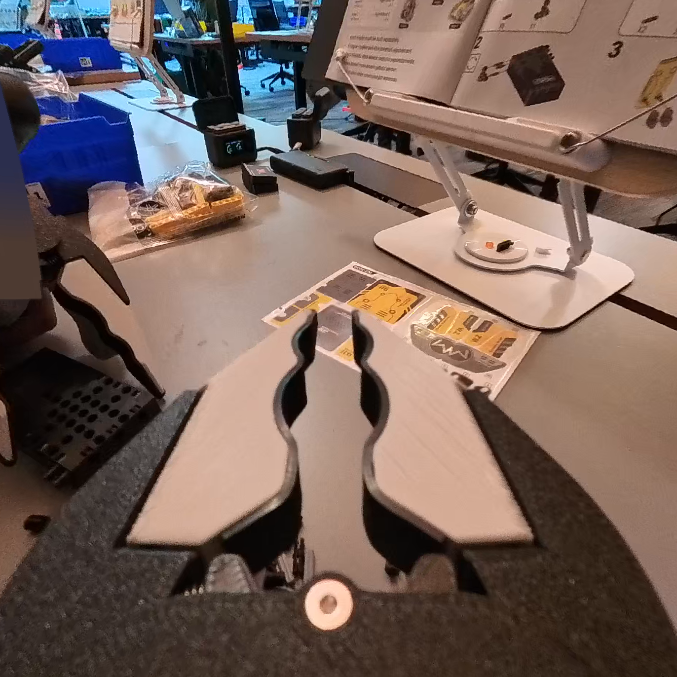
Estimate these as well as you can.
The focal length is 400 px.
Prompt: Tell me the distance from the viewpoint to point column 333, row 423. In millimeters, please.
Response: 251

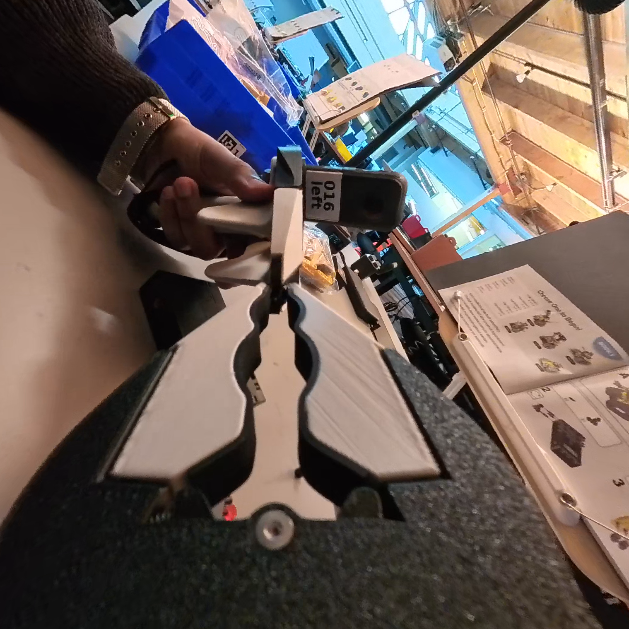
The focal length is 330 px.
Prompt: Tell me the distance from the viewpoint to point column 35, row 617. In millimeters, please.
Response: 39

